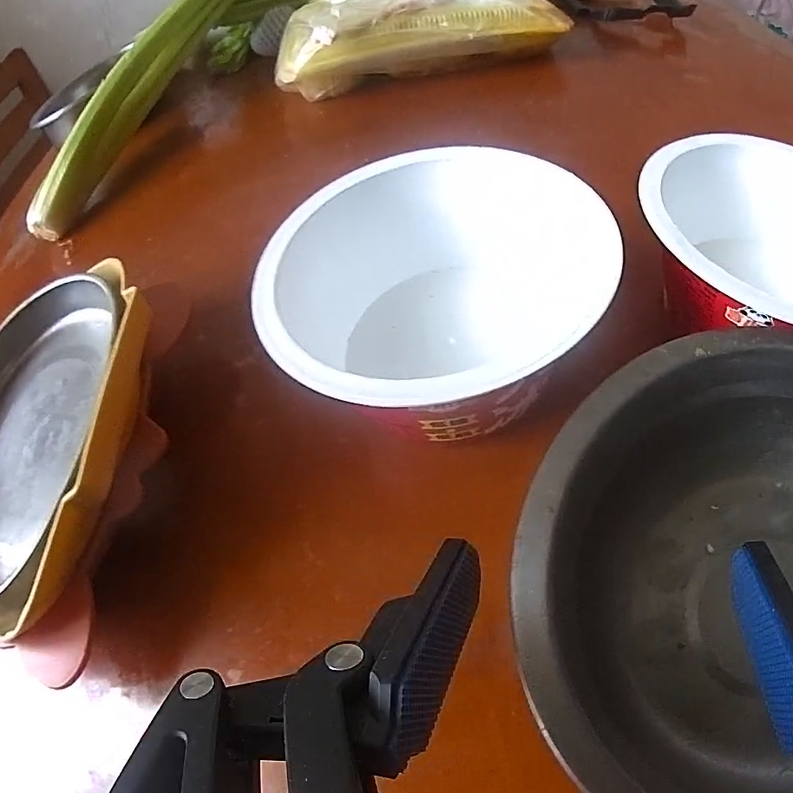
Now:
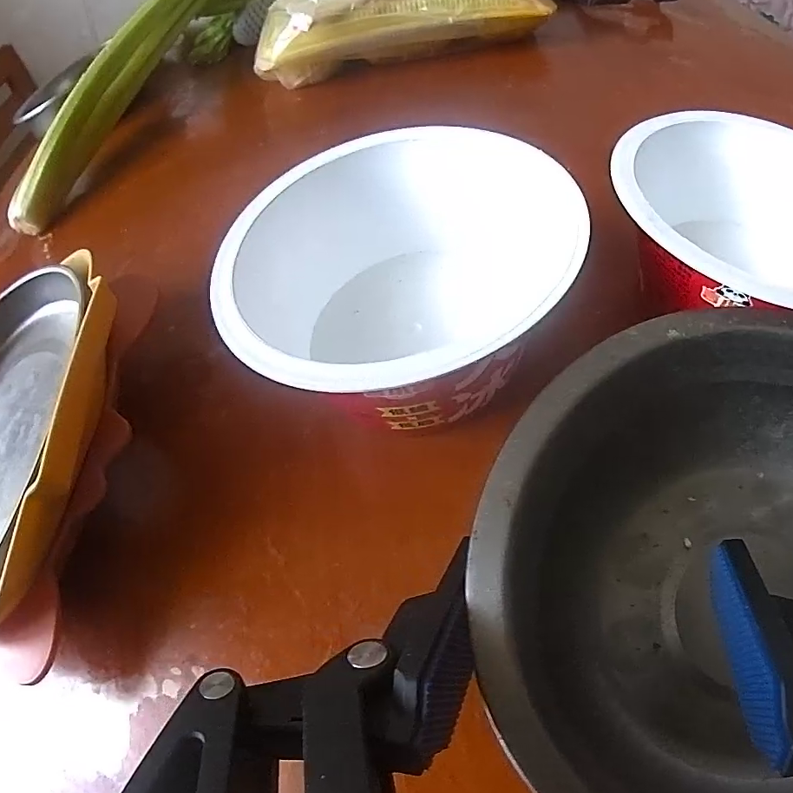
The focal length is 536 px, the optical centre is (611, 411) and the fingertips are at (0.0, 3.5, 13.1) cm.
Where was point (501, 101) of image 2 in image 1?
[523, 118]
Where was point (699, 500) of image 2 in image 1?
[722, 508]
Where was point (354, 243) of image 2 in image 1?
[387, 258]
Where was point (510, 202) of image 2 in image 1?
[543, 223]
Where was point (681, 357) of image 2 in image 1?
[707, 374]
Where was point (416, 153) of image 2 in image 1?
[447, 172]
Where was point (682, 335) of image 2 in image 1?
[708, 353]
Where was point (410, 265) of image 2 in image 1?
[442, 281]
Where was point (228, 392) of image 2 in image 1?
[263, 402]
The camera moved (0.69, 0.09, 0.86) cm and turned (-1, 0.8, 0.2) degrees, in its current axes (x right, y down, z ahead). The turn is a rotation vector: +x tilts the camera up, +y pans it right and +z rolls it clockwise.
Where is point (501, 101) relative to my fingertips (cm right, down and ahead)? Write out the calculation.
Match in image 1: (523, 118)
Lens distortion: too large to triangulate
Estimated depth ≈ 27.1 cm
Right of the camera ≈ -6.4 cm
Down from the camera ≈ -18.2 cm
From the fingertips = (right, down, depth) − fingertips = (-6.4, -18.2, 27.1) − (0.0, 3.5, 13.1) = (-6.4, -21.7, 14.0) cm
Between the fingers? no
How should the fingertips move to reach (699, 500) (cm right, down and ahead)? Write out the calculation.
Match in image 1: (722, 508)
Lens distortion: too large to triangulate
Estimated depth ≈ 15.1 cm
Right of the camera = (x − centre x) × depth ÷ focal length = (699 − 611) × 15.1 ÷ 536 = 2.5 cm
Down from the camera = (y − centre y) × depth ÷ focal length = (500 − 411) × 15.1 ÷ 536 = 2.5 cm
From the fingertips = (right, down, depth) − fingertips = (2.5, 2.5, 15.1) − (0.0, 3.5, 13.1) = (2.5, -1.0, 2.0) cm
Between the fingers? no
